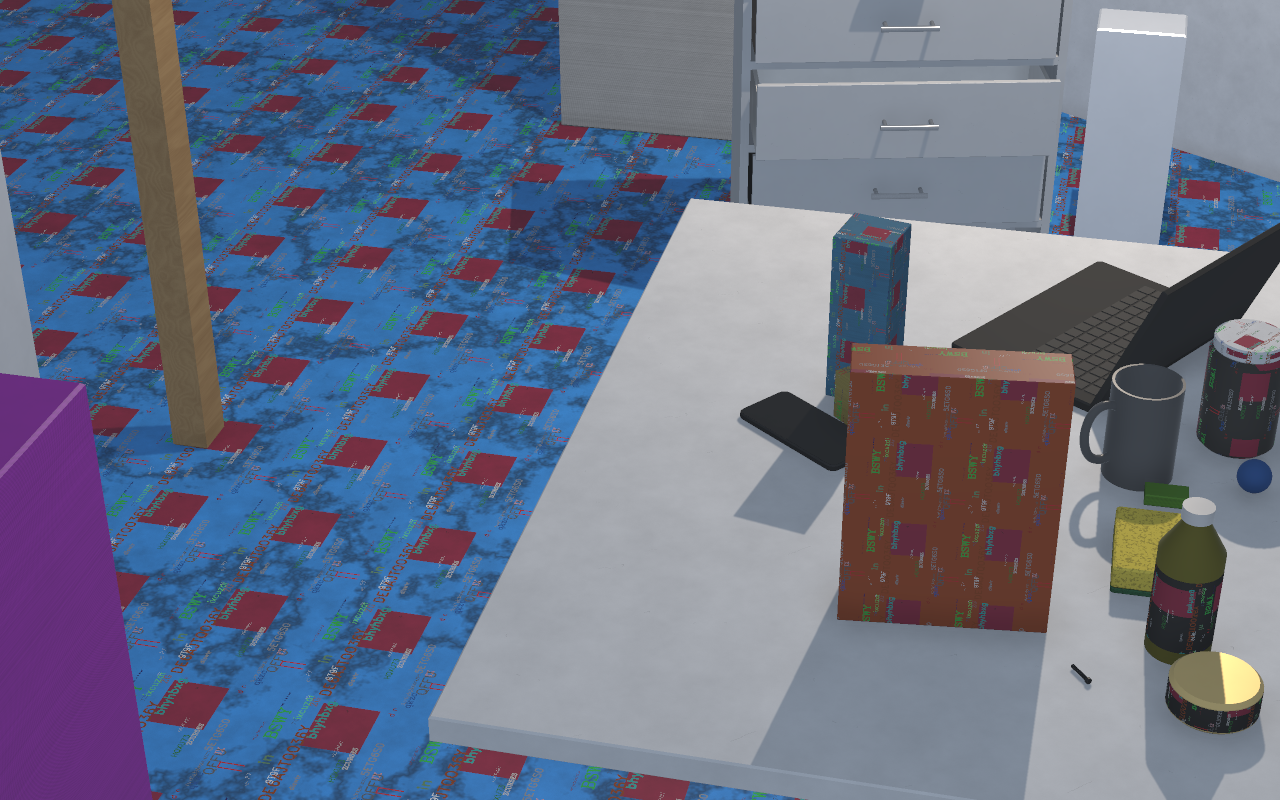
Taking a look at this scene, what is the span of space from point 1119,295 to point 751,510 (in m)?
0.655

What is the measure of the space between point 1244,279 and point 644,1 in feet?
8.281

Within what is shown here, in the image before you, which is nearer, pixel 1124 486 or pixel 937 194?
pixel 1124 486

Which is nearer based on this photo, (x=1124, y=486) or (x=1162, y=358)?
(x=1124, y=486)

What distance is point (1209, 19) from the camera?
4645 millimetres

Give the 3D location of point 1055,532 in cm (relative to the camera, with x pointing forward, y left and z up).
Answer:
(199.0, -38.9, -12.4)

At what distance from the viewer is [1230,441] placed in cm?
230.3

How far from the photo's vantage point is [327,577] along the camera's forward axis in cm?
342.0

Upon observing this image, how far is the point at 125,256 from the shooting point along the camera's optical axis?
14.419 ft

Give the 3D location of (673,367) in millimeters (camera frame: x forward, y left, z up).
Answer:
(2493, -39, 38)

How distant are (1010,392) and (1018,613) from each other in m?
0.247

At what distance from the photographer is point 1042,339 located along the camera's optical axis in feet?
8.275

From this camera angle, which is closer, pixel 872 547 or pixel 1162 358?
pixel 872 547

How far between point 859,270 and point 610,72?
102.83 inches

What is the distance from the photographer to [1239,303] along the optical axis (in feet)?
8.238

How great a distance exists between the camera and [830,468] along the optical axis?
2297mm

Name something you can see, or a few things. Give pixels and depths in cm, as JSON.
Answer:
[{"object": "laptop", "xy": [1119, 306], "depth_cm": 258.9}]

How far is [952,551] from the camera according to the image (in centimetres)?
201.4
